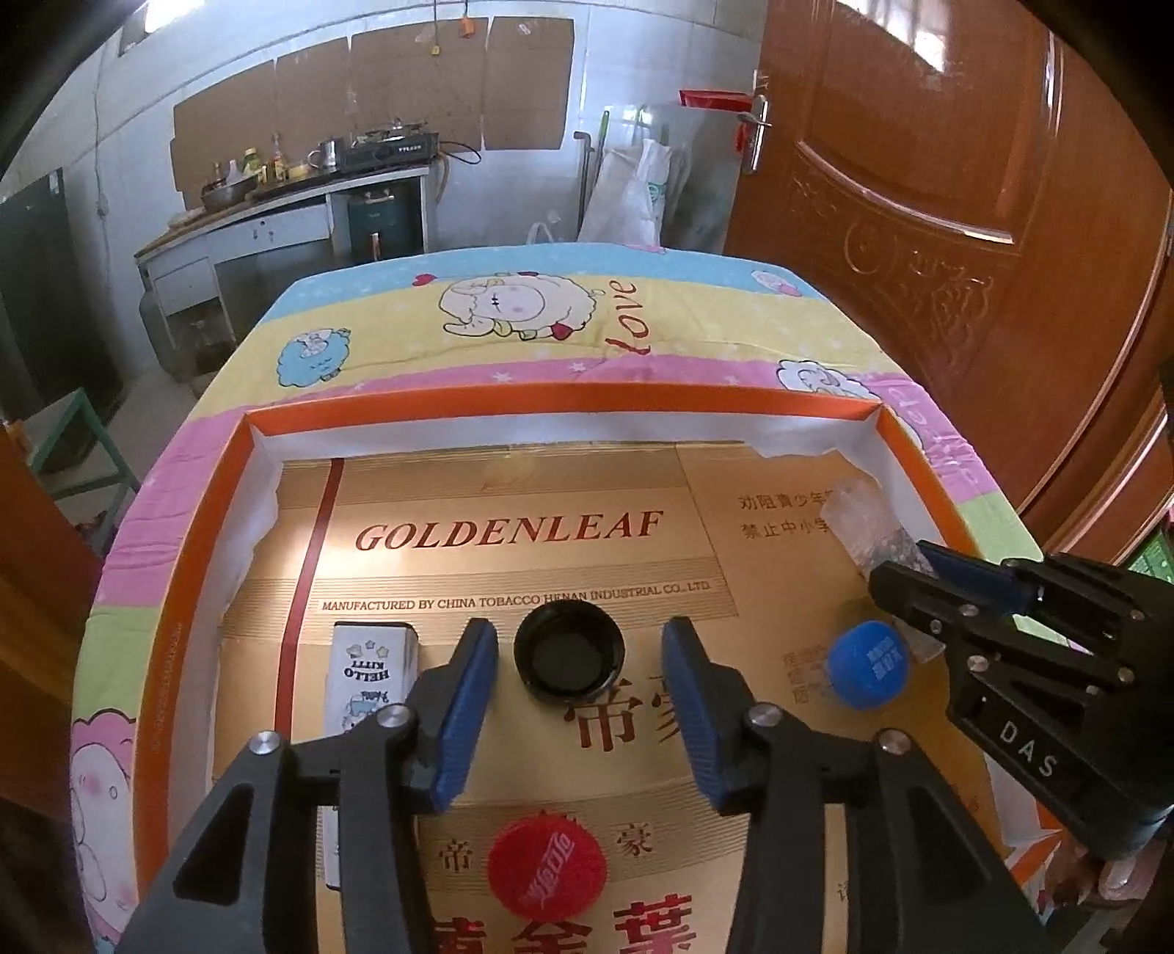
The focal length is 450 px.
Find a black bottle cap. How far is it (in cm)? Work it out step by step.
Location: (569, 647)
Endpoints: (514, 651), (624, 651)
Apparent size = 624 - 514 = 110 px
Actual size ≈ 3.0 cm
Depth = focal length * actual size / apparent size = 450 * 3.0 / 110 = 12.3 cm
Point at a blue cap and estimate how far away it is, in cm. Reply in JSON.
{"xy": [866, 660], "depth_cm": 12.0}
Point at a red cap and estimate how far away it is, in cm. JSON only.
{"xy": [548, 869], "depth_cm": 8.2}
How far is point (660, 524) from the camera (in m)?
0.17
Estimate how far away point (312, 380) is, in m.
0.22
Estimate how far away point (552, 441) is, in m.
0.18
